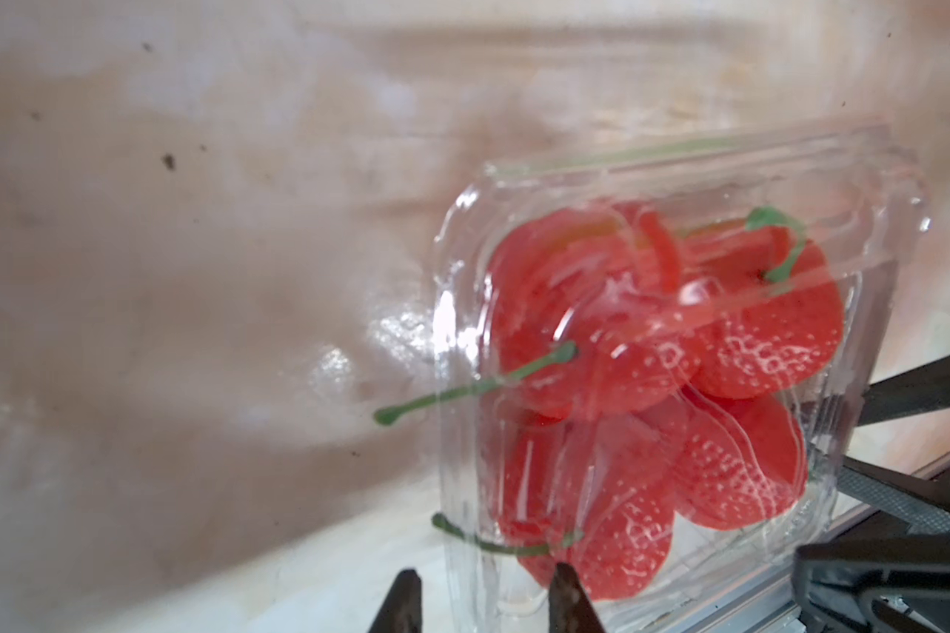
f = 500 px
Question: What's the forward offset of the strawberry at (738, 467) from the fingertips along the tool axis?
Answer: 1.9 centimeters

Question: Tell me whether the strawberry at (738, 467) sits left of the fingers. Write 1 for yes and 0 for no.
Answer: 0

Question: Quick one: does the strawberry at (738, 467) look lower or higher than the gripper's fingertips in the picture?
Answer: higher

